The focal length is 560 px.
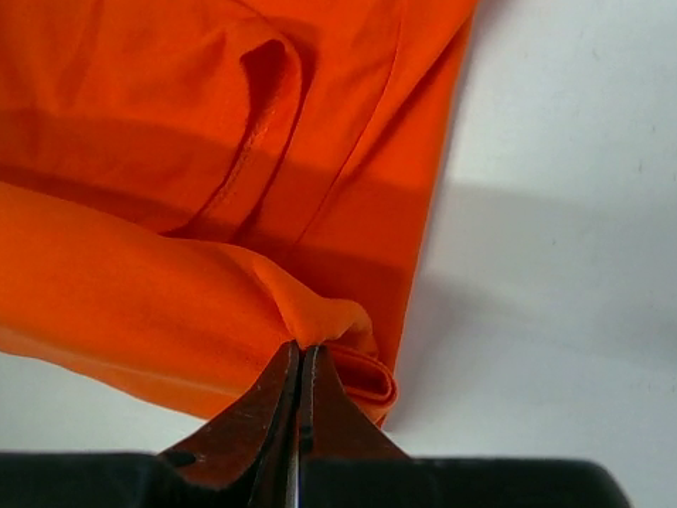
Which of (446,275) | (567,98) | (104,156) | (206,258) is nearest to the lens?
(206,258)

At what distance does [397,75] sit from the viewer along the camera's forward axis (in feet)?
0.69

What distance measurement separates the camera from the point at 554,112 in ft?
0.68

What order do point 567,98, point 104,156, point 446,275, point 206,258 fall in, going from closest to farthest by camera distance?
point 206,258
point 567,98
point 446,275
point 104,156

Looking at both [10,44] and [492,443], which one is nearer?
[492,443]

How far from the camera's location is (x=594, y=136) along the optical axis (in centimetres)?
20.3

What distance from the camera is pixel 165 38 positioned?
240mm

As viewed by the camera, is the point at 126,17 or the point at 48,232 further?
the point at 126,17

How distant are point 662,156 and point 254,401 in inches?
6.78

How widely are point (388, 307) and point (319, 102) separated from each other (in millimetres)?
87

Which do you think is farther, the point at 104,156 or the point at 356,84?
the point at 104,156

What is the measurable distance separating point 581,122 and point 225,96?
5.53 inches

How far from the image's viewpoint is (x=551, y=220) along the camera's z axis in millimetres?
212

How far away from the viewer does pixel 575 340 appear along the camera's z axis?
0.708ft

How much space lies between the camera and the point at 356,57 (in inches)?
8.45

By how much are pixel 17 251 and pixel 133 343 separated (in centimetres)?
5.4

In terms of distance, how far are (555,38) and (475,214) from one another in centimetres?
6.8

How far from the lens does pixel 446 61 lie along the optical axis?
0.686ft

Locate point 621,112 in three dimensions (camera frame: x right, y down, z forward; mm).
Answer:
(99, -50, 199)

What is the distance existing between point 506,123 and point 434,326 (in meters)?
0.08

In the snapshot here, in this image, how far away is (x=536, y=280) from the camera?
0.712 ft

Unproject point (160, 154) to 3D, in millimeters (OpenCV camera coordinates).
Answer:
(-81, -45, 253)

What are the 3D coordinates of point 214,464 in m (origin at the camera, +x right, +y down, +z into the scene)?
(-0.016, 0.027, 0.070)
